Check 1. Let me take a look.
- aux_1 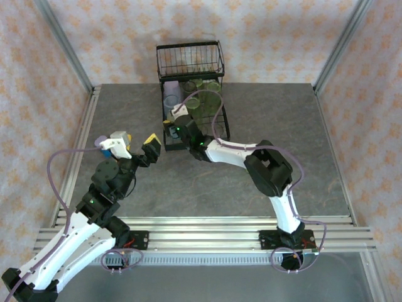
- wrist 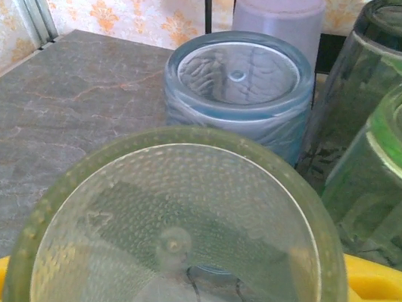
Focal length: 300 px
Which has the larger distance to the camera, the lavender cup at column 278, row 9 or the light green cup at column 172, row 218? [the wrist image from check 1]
lavender cup
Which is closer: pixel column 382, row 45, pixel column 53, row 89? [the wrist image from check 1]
pixel column 382, row 45
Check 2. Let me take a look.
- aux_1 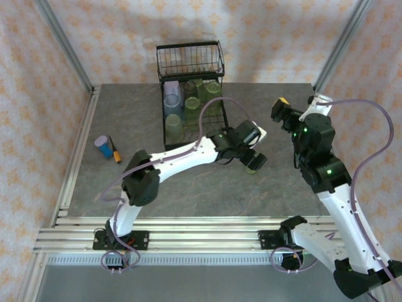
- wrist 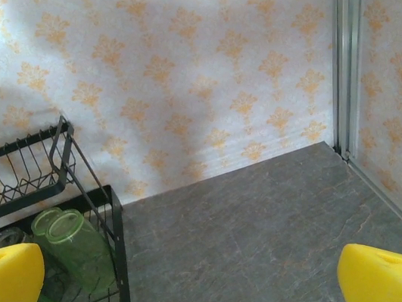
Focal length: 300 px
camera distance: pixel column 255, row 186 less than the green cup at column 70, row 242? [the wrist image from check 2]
No.
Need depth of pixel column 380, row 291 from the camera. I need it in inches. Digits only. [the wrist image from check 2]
3.0
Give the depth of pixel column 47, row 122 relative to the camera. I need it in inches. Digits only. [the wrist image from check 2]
22.1
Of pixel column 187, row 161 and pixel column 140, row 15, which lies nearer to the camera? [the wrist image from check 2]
pixel column 140, row 15
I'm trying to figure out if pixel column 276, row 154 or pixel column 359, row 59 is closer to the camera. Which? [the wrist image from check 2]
pixel column 359, row 59
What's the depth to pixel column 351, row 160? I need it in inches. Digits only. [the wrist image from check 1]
4.8
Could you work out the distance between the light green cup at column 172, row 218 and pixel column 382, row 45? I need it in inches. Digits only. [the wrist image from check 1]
5.6
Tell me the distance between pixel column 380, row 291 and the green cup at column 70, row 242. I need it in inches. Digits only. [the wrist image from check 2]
17.8
